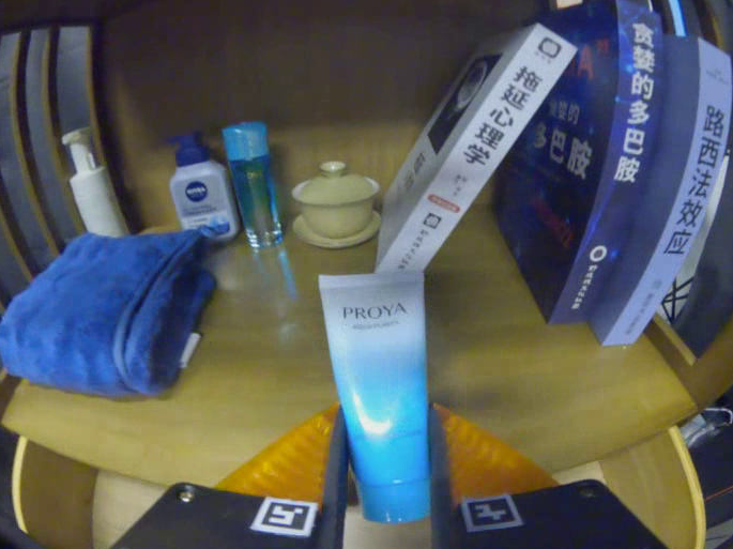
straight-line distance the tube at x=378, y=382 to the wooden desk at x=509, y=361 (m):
0.125
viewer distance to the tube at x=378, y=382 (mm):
119
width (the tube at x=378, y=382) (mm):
33
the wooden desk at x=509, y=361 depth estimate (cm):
21.2
